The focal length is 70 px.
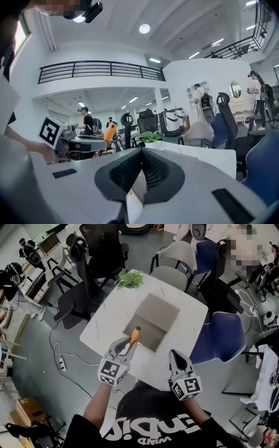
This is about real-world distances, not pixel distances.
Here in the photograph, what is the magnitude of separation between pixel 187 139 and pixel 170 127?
5.960ft

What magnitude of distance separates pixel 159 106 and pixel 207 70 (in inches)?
103.99

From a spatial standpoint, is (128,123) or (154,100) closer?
(128,123)

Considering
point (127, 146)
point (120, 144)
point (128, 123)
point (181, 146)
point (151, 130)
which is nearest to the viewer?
point (181, 146)

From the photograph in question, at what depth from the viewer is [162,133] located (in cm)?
306.1

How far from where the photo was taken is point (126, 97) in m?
4.869

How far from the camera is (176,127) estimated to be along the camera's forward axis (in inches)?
108.39

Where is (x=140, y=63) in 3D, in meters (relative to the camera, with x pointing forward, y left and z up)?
(3.733, -0.047, 2.742)

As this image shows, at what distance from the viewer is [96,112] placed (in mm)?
5806

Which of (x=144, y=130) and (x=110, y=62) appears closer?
(x=144, y=130)

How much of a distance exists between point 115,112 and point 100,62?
428.9 centimetres

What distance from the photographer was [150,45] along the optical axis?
12.553 feet

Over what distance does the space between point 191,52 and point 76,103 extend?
29.695 feet

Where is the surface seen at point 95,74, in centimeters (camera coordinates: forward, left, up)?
(259.7, 177.5, 150.7)

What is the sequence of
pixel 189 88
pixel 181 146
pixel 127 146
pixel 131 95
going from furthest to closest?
pixel 131 95
pixel 189 88
pixel 127 146
pixel 181 146

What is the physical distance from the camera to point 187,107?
2.970 m

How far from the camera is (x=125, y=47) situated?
3.300 meters

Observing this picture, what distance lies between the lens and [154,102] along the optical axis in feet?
20.734

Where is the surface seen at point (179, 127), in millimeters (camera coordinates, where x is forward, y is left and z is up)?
(2873, -1703, -654)

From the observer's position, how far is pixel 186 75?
2.812 meters

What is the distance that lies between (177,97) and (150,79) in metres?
1.647

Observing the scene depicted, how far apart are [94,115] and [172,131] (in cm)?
589.0
